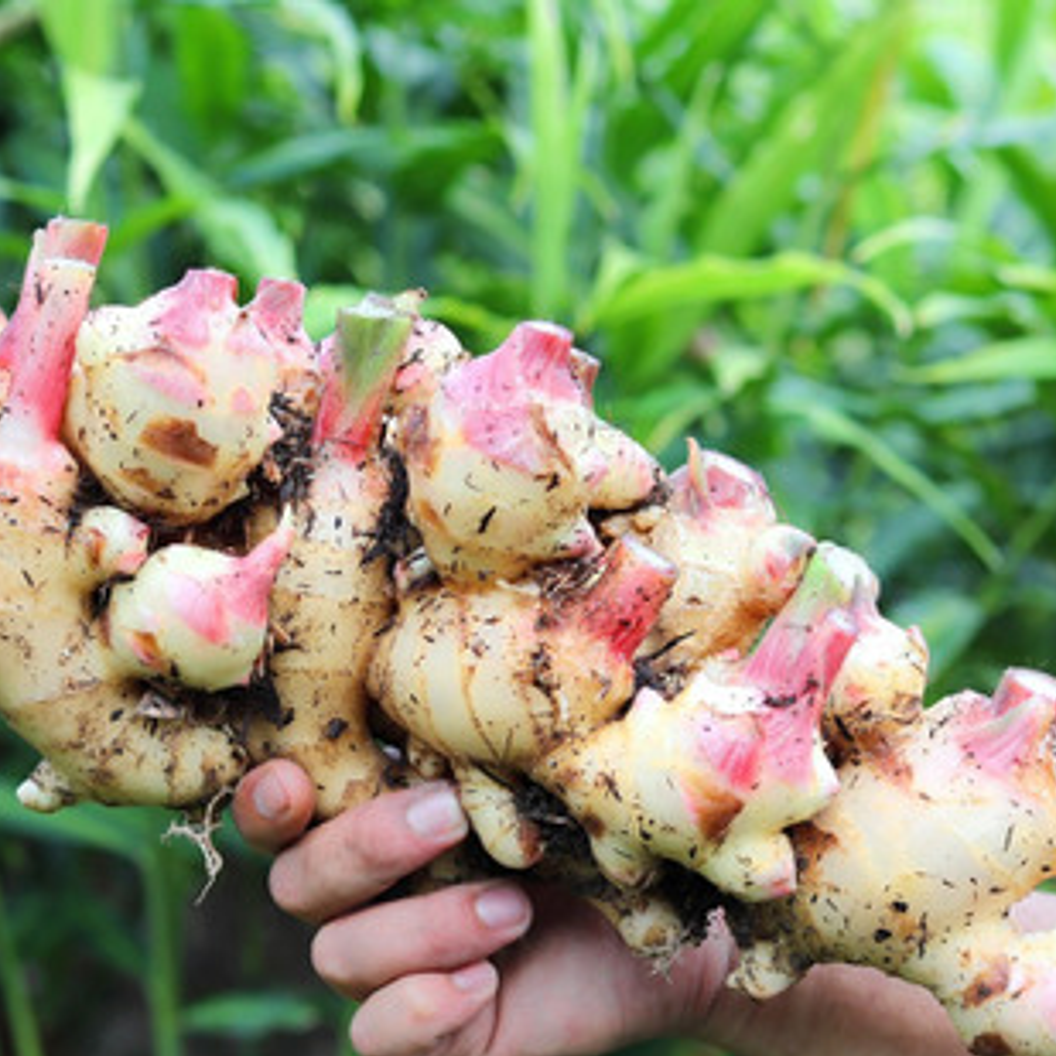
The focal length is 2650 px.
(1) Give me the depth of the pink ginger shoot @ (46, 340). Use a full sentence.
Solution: From where the picture was taken, the pink ginger shoot @ (46, 340) is about 0.496 m away.
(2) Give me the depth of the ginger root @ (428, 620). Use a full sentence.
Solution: From where the picture was taken, the ginger root @ (428, 620) is about 0.516 m away.
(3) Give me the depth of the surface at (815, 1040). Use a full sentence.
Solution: From where the picture was taken, the surface at (815, 1040) is about 0.595 m away.
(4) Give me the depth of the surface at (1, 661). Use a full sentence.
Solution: From where the picture was taken, the surface at (1, 661) is about 0.515 m away.
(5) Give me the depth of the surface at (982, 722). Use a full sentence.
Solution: From where the picture was taken, the surface at (982, 722) is about 0.508 m away.
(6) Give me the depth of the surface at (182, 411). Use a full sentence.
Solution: From where the picture was taken, the surface at (182, 411) is about 0.491 m away.
